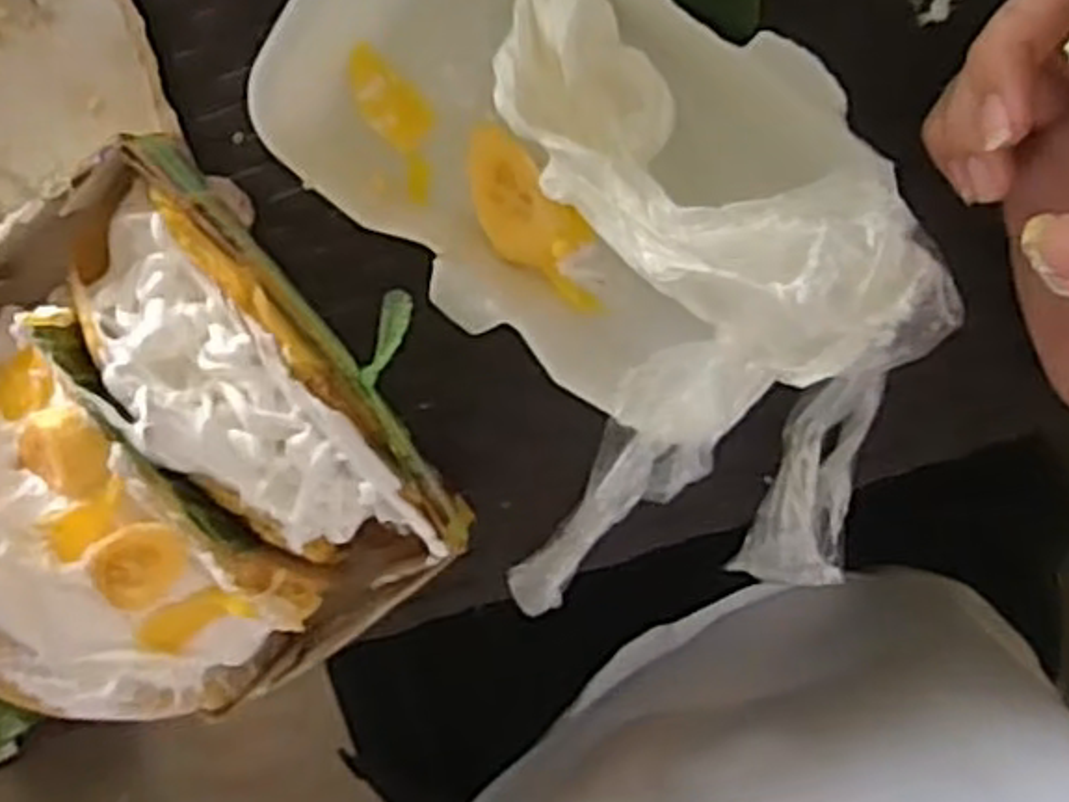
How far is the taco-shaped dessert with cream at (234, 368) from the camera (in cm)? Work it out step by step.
Endpoints: (111, 220), (447, 556)
True span: about 14.1 cm
Span in pixels = sqrt((447 - 111)^2 + (556 - 220)^2) = 475 px
Focal length: about 1130 px
Distance from the camera = focal length * true span / span in pixels = 1130 * 14.1 / 475 = 33.5 cm
